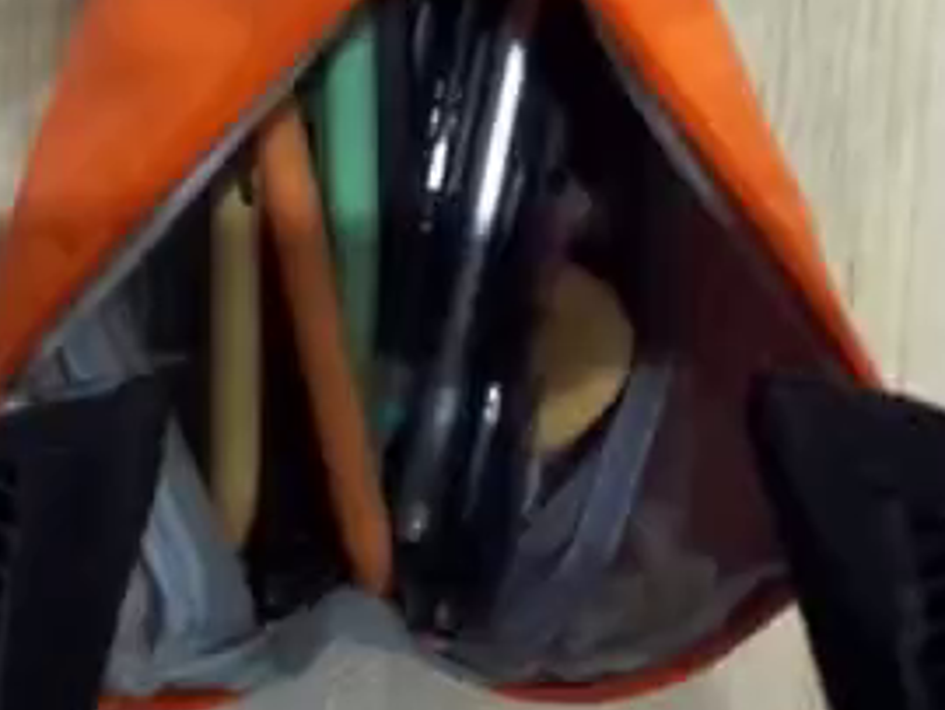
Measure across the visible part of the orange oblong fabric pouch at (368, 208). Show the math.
Actual span ≈ 12.5 cm
Edges: (15, 208), (803, 208)
Span in pixels = 803 - 15 = 788 px
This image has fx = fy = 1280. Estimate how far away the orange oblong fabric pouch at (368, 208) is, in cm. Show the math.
Distance from the camera = focal length * actual span / span in pixels = 1280 * 12.5 / 788 = 20.3 cm
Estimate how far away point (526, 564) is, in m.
0.250
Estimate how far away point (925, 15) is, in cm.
30.3
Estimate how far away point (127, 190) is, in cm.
20.0
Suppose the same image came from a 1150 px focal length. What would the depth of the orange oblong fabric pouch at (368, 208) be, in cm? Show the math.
Distance from the camera = focal length * actual span / span in pixels = 1150 * 12.5 / 788 = 18.2 cm
